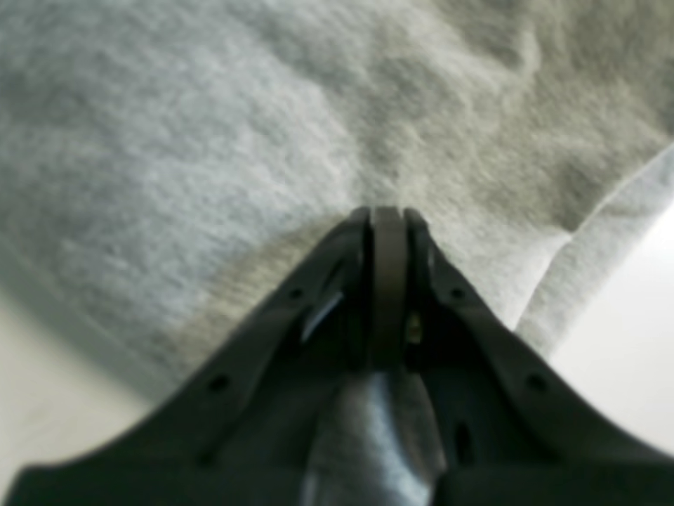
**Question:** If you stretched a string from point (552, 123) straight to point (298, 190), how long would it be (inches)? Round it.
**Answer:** Approximately 4 inches.

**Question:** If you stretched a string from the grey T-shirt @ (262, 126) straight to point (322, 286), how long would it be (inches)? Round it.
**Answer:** Approximately 2 inches.

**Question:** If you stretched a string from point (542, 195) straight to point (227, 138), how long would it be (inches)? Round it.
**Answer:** Approximately 4 inches.

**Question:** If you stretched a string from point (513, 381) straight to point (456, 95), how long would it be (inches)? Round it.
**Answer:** Approximately 4 inches.

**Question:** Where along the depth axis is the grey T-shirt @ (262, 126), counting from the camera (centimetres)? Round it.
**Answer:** Approximately 12 centimetres.

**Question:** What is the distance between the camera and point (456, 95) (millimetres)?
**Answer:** Approximately 126 millimetres.

